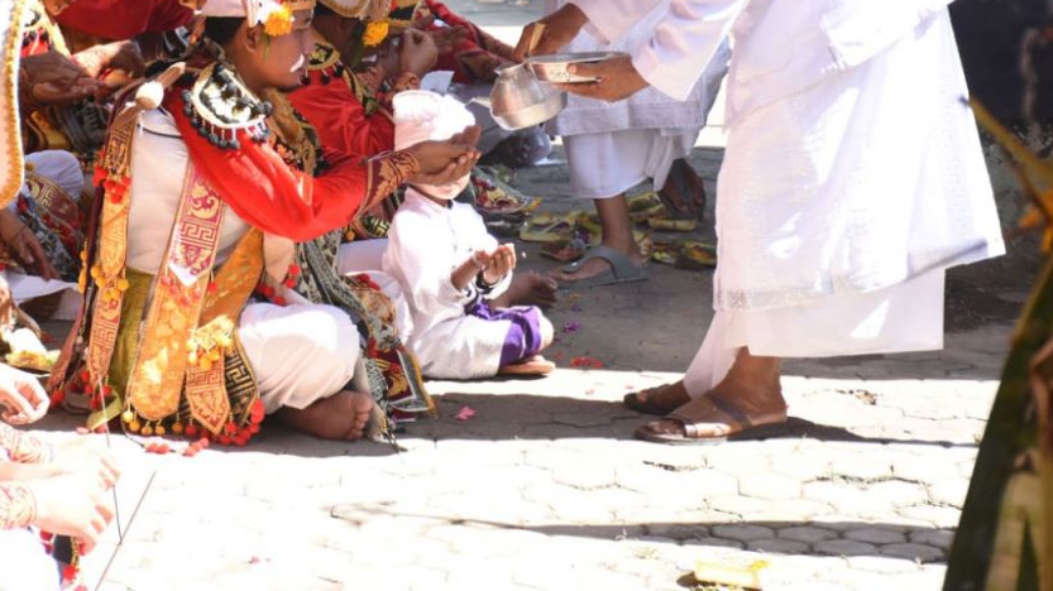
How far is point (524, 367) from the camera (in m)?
5.156
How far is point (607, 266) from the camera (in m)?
6.078
